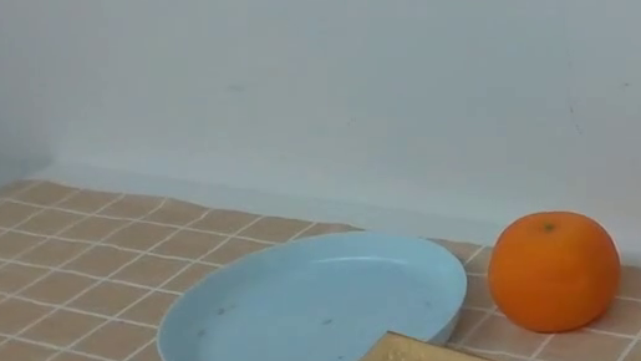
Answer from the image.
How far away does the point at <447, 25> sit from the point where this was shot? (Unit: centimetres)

Roughly 72.8 centimetres.

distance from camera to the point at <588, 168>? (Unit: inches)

28.0 inches or so.

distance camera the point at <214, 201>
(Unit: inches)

The camera is 36.1 inches from the point at <214, 201>.

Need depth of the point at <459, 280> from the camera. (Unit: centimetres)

About 69.2 centimetres.

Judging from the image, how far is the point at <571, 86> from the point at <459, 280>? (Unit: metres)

Roughly 0.139 metres in a straight line.

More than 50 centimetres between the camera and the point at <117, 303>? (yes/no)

yes

